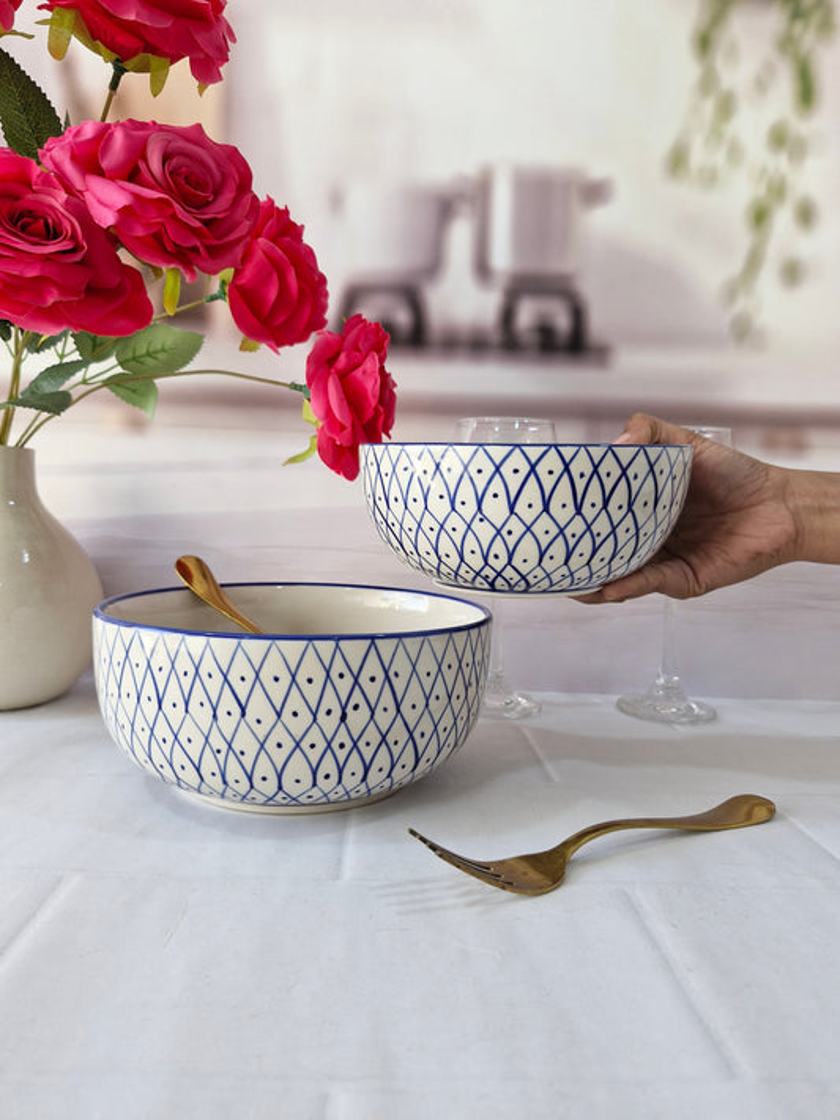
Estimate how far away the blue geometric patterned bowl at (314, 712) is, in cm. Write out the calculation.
Edges: (95, 687), (484, 687)
Physical span parallel to the image plane ≈ 22.0 cm
Span in the image = 484 − 95 = 389 px
Focal length ≈ 930 px
Distance from the camera = focal length × physical span ÷ span in the image = 930 × 22.0 ÷ 389 = 52.6 cm
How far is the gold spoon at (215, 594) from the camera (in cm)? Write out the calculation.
Edges: (183, 556), (248, 632)
Physical span parallel to the image plane ≈ 7.5 cm
Span in the image = √((248 − 183)² + (632 − 556)²) = 100 px
Distance from the camera = focal length × physical span ÷ span in the image = 930 × 7.5 ÷ 100 = 69.8 cm
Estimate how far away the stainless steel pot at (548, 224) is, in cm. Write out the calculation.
Edges: (475, 192), (612, 192)
Physical span parallel to the image plane ≈ 13.7 cm
Span in the image = 612 − 475 = 137 px
Distance from the camera = focal length × physical span ÷ span in the image = 930 × 13.7 ÷ 137 = 93.0 cm
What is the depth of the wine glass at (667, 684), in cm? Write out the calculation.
Edges: (695, 427), (678, 726)
Physical span parallel to the image plane ≈ 29.2 cm
Span in the image = √((695 − 678)² + (726 − 427)²) = 299 px
Distance from the camera = focal length × physical span ÷ span in the image = 930 × 29.2 ÷ 299 = 90.8 cm
